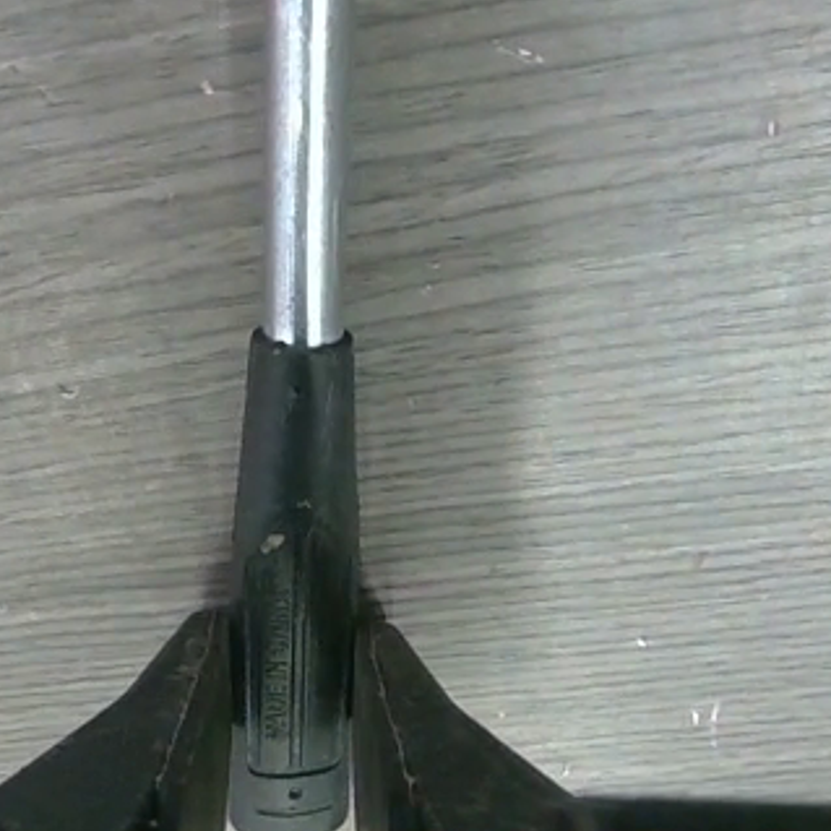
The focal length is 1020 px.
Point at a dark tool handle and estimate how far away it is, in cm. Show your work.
Pixel: (298, 491)
Opposite edges: (239, 586), (359, 589)
Apparent span = sqrt((359 - 239)**2 + (589 - 586)**2) = 120 px
Actual span ~ 1.6 cm
Distance from the camera = focal length * actual span / apparent span = 1020 * 1.6 / 120 = 13.6 cm
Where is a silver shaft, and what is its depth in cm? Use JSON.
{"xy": [293, 35], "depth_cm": 10.8}
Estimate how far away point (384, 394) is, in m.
0.131
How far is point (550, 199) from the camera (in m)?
0.118
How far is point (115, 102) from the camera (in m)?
0.116
